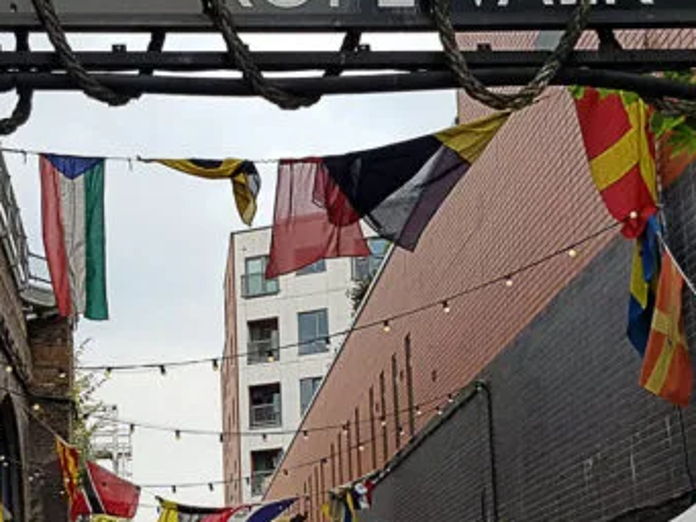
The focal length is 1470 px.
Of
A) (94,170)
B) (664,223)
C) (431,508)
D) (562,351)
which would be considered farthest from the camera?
(431,508)

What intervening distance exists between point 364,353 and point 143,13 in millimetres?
27721

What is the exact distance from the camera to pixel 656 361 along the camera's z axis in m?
11.0

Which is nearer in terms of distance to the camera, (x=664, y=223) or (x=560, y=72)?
(x=560, y=72)

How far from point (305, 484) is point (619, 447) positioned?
32.4 m

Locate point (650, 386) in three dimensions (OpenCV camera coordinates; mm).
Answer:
(2261, 940, 10973)

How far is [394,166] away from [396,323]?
19.5 m

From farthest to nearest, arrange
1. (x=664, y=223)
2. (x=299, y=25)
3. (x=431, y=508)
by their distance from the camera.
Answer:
(x=431, y=508) → (x=664, y=223) → (x=299, y=25)

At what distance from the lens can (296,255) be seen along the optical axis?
9.20 m

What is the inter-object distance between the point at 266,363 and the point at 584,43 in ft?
197

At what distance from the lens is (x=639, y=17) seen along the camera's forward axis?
5748 mm

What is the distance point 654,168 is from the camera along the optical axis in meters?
10.2

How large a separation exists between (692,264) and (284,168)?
13.6 feet

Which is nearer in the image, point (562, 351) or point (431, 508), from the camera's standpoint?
point (562, 351)

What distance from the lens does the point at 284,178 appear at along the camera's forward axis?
923 centimetres

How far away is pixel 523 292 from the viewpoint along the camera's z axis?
17089 millimetres

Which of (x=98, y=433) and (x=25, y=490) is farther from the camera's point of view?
(x=98, y=433)

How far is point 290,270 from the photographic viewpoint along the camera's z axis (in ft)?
31.0

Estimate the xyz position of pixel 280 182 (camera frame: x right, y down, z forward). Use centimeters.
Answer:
(-42, -48, 921)

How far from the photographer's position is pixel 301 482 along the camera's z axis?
152ft

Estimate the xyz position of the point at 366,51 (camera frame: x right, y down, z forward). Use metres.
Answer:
(0.07, -0.79, 5.72)

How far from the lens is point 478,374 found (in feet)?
65.0

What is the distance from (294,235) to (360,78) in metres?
3.67
